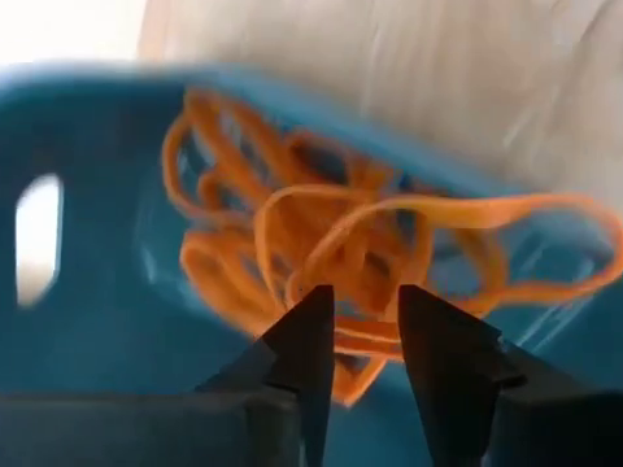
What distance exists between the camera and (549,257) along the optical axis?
119 millimetres

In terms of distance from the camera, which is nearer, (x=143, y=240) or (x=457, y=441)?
(x=457, y=441)

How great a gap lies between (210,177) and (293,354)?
2.67 inches

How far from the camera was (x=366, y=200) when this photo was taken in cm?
11.2

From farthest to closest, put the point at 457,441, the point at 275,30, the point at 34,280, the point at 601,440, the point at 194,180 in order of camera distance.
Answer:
the point at 34,280 > the point at 194,180 > the point at 275,30 > the point at 457,441 > the point at 601,440

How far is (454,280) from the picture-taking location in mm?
126

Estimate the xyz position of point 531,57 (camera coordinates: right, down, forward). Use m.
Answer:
(0.051, -0.040, 0.095)

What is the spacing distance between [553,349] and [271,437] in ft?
0.395

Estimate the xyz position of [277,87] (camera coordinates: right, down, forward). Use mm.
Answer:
(-9, -37, 108)

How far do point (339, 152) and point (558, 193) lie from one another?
6.0 centimetres

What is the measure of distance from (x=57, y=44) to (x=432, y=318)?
115 mm

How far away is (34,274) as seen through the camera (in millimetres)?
158

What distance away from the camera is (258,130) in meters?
0.109

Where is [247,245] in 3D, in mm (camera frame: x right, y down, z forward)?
(-19, 4, 123)

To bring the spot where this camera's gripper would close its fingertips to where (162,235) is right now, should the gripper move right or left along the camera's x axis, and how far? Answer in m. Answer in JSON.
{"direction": "left", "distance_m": 0.062}

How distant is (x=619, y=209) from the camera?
110 millimetres

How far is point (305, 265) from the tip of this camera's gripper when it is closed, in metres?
0.021

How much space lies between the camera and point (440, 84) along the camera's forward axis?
101 millimetres

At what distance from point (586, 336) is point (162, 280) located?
137 millimetres

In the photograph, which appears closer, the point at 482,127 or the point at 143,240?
the point at 482,127

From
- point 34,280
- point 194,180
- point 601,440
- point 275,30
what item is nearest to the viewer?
point 601,440

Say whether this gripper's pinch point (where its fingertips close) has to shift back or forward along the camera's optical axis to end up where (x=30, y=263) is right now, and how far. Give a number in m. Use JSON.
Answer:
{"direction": "forward", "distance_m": 0.047}

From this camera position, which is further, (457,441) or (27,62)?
(27,62)

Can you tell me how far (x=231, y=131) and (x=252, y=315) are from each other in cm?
5.6

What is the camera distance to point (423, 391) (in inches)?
3.36

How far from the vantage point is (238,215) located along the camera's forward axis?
123 millimetres

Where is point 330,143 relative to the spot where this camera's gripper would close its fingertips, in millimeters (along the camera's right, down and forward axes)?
(-9, -44, 1)
